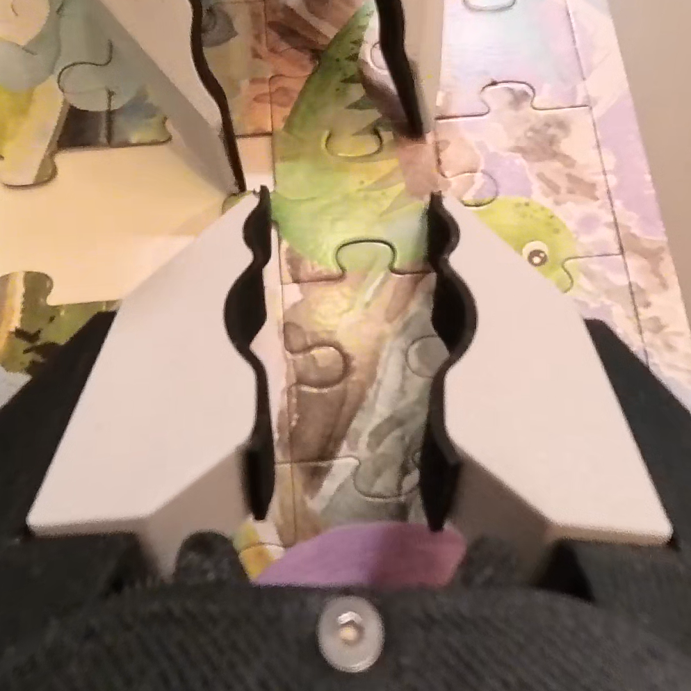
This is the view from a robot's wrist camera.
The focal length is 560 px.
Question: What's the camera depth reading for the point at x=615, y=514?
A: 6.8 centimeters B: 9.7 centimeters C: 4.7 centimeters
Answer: A

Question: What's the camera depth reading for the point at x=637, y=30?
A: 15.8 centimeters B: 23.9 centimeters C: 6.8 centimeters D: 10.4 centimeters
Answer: A

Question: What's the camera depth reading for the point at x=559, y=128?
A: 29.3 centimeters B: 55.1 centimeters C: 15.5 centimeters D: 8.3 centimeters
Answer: C

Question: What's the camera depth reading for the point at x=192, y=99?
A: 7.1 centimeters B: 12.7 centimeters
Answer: B

